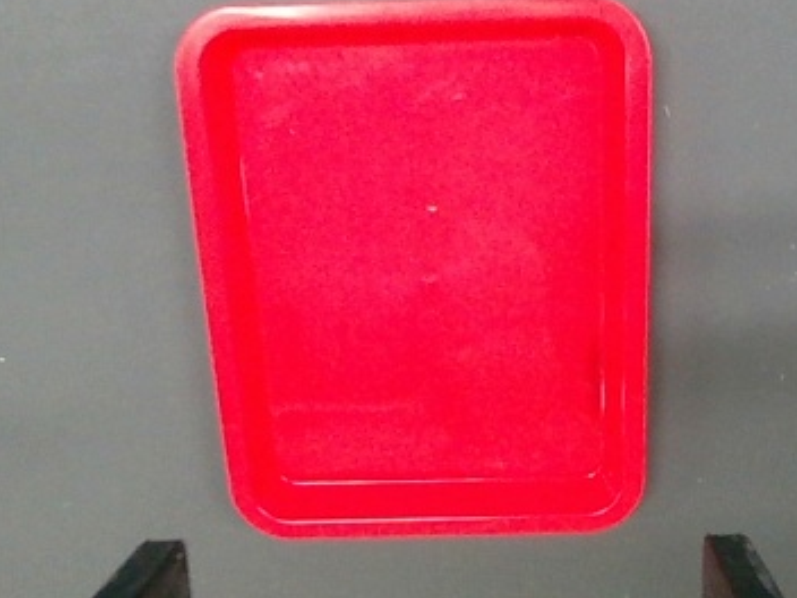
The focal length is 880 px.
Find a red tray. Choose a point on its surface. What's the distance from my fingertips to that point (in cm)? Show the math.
Where the fingertips would meet: at (450, 595), depth: about 16.4 cm
Red tray: at (420, 173), depth: about 53.0 cm
Ahead = object depth - fingertip depth = 53.0 - 16.4 = 36.6 cm
Right of the fingertips: about -4.1 cm
Down from the fingertips: about -11.7 cm
Straight-line distance = sqrt(ahead^2 + right^2 + down^2) = sqrt(36.6^2 + (-4.1)^2 + (-11.7)^2) = 38.6 cm
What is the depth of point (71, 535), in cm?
60.2
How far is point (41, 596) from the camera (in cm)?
61.6
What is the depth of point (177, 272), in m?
0.549
